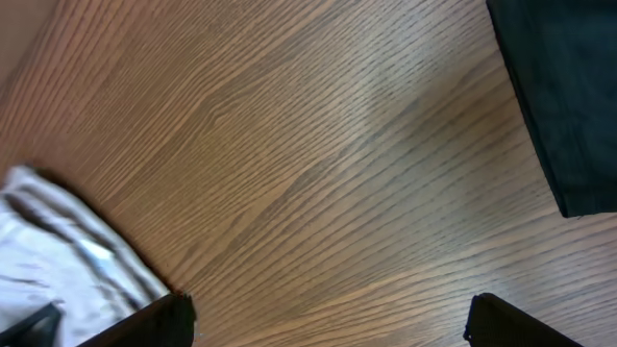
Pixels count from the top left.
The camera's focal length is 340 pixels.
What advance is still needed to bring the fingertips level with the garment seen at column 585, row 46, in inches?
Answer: 6 in
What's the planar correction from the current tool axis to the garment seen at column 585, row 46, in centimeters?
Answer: 15 cm to the right and 6 cm up
